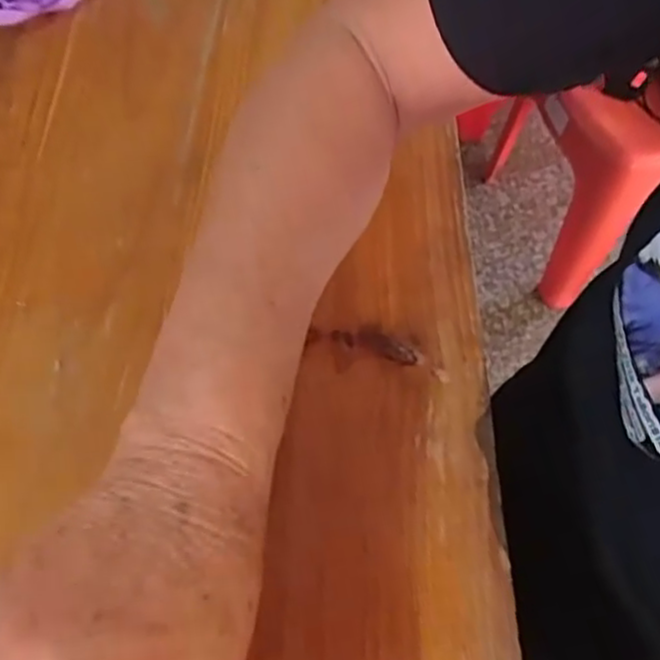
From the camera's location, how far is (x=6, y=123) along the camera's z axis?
0.361 meters

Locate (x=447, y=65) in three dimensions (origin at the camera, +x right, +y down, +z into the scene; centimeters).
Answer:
(4.7, -10.6, 27.9)

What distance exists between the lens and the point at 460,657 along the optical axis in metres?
0.246

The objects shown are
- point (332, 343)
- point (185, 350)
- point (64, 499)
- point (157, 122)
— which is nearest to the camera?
point (185, 350)

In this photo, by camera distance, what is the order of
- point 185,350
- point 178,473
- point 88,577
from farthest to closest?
point 185,350 → point 178,473 → point 88,577

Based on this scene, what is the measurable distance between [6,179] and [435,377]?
235 millimetres

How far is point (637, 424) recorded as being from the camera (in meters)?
0.298

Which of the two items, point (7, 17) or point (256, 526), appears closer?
point (256, 526)

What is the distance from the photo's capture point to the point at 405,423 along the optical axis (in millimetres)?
291

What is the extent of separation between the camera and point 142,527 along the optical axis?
0.633 feet

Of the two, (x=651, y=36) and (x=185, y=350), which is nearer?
(x=185, y=350)

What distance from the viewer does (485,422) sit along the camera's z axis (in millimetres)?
296

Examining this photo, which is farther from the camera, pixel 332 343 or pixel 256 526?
pixel 332 343

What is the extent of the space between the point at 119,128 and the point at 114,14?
0.088m

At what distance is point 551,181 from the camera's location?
4.660 feet

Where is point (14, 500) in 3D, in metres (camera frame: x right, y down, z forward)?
(-0.121, 0.065, 0.252)

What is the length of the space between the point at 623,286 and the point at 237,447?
182 mm

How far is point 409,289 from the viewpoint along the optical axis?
32.8 centimetres

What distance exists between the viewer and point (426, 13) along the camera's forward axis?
0.276m

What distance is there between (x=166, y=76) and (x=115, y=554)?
0.295 m

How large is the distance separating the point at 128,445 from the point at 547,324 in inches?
43.45

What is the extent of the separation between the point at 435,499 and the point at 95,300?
17.4 cm

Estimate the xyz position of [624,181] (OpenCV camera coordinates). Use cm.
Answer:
(41.4, -21.0, 100.4)
